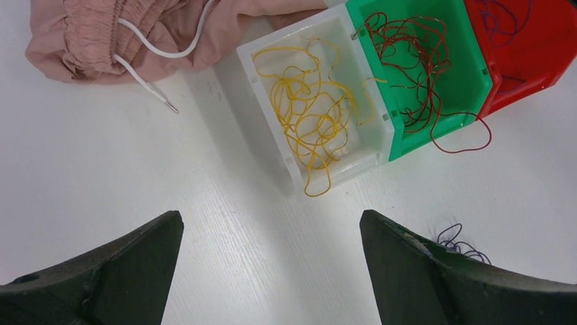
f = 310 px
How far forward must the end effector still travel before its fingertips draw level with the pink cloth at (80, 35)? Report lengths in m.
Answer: It's 0.213 m.
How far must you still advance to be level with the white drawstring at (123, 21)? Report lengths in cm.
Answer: About 24.3 cm, forward only.
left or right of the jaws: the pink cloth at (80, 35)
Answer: Left.
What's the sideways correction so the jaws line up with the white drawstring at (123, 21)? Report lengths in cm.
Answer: Around 15.1 cm left.
